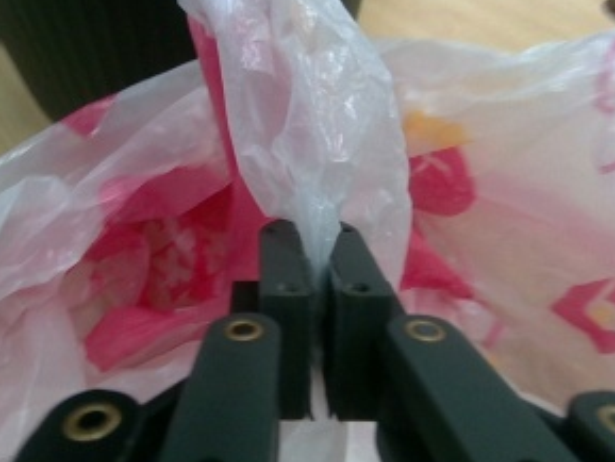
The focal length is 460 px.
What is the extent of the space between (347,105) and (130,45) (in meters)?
0.108

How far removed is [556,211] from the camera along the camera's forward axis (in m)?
0.190

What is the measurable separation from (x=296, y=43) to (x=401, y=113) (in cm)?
8.1

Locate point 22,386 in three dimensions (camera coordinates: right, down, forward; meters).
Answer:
(-0.085, 0.046, 0.130)

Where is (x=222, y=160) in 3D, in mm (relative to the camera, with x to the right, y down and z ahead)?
(-28, -23, 151)

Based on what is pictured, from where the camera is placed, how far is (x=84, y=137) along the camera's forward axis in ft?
0.442

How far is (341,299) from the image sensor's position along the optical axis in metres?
0.077

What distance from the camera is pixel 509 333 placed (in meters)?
0.193

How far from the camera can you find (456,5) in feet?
1.137

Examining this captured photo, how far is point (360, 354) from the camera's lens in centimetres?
7.8

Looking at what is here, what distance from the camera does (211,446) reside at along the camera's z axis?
0.156ft

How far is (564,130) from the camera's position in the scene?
161 mm

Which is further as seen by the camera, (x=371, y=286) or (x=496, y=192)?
(x=496, y=192)

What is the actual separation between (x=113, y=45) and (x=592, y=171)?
0.578 feet

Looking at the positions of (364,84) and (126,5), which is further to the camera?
(126,5)

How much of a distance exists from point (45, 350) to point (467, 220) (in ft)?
0.577

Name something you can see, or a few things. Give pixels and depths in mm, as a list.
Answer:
- crumpled white-and-red plastic bag (499, 218): 210 mm

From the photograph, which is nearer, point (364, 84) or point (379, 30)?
point (364, 84)
